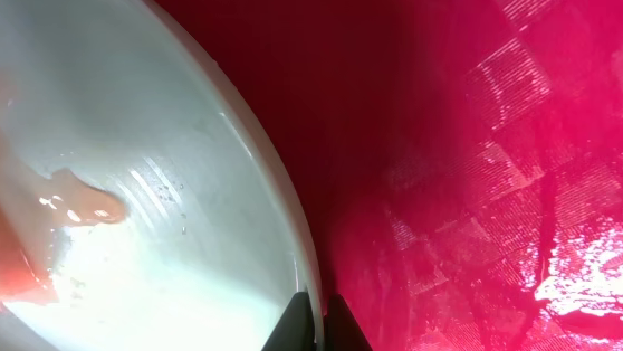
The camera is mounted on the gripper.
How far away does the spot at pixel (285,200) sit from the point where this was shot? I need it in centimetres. 9.1
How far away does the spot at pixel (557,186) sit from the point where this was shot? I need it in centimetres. 7.1
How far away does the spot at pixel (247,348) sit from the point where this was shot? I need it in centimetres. 12.3
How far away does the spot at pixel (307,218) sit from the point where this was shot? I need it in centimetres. 9.3
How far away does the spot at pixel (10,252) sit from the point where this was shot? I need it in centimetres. 14.2
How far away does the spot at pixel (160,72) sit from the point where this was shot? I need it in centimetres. 8.8
